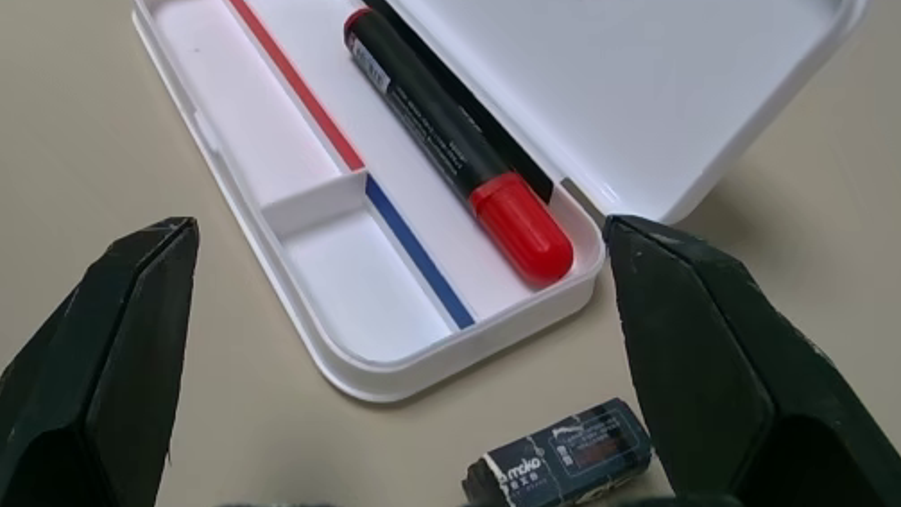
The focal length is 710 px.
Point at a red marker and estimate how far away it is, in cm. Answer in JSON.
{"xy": [457, 131], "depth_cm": 22.1}
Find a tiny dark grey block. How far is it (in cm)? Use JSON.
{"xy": [568, 454], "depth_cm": 15.8}
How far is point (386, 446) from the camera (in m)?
0.171
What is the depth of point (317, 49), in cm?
26.4
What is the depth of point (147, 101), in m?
0.248
